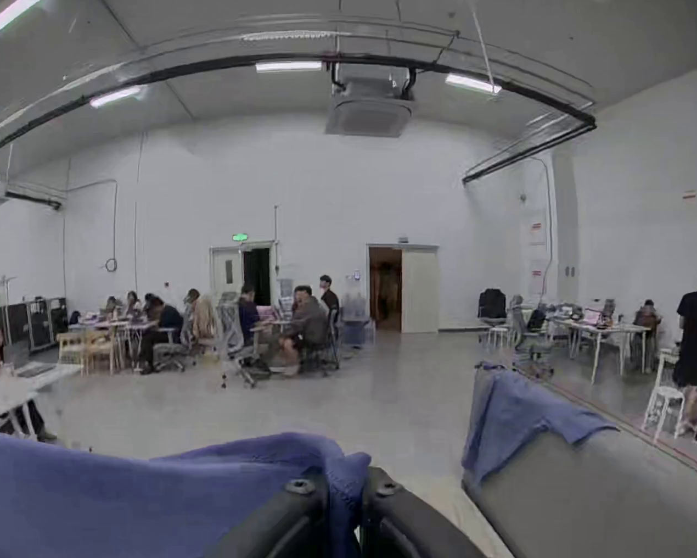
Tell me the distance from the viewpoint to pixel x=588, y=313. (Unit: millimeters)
3908mm
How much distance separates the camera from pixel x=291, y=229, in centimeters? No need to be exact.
683cm
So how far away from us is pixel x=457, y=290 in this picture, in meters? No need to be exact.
7.29m
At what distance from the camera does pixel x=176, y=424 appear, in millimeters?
2470mm
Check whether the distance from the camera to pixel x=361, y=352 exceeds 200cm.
yes
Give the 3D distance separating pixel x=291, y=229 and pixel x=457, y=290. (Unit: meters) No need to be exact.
4.15m
